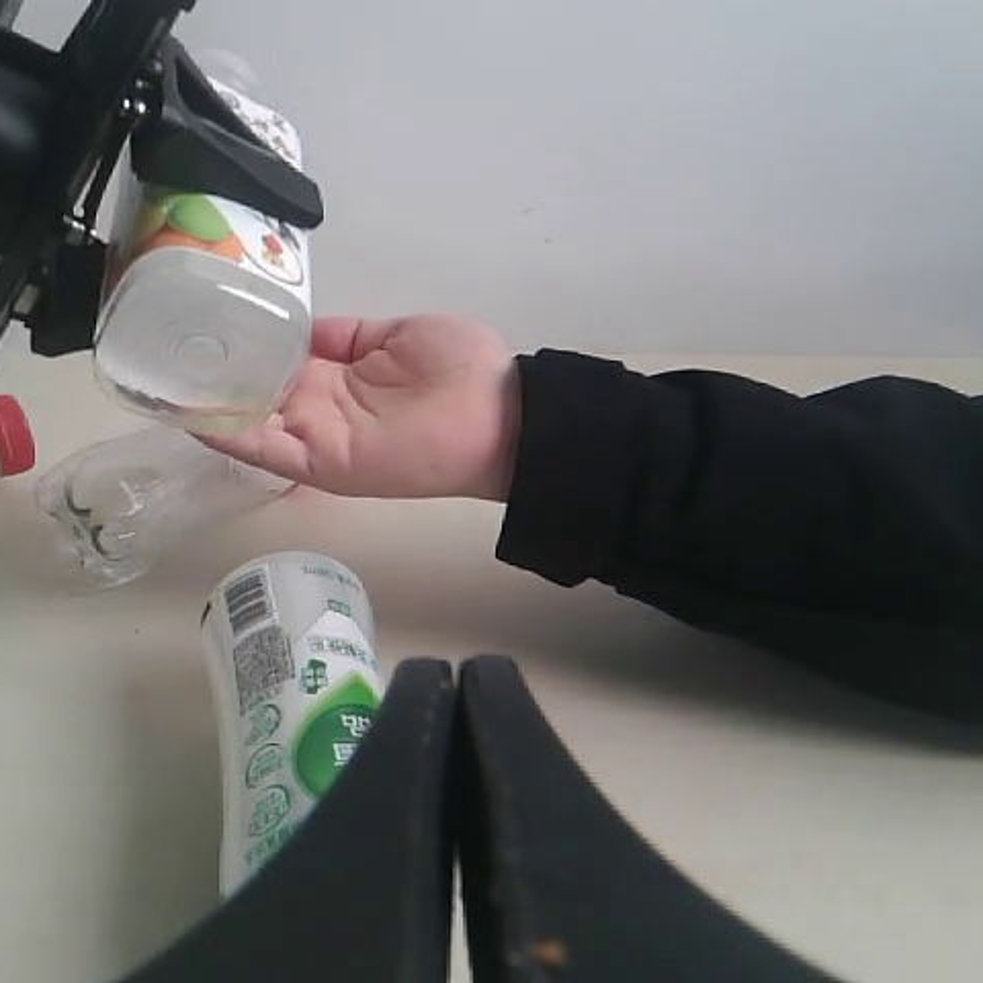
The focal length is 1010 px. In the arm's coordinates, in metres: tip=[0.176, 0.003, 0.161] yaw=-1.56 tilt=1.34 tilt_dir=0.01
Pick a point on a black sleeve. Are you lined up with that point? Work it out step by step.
Black sleeve: pixel (775, 513)
Going straight down, the gripper lands: below the picture
Gap right in the picture ≈ 0.114 m
Gap up in the picture ≈ 0.187 m
Picture right, in the arm's axes = (cos(yaw), sin(yaw)) = (cos(-1.56), sin(-1.56)) = (0.011, -1.000)
Picture up, in the arm's axes = (-sin(yaw), cos(yaw)) = (1.000, 0.011)
Move = gap right × picture right + gap up × picture up = 0.114 × (0.011, -1.000) + 0.187 × (1.000, 0.011) = (0.188, -0.112) m
Goal = tip + move = (0.176, 0.003) + (0.188, -0.112) = (0.364, -0.109) m
Length of the move = √(0.188² + (-0.112)²) = 0.219 m
Lined up (within 0.02 m)? 0.219 ≥ 0.02, so no
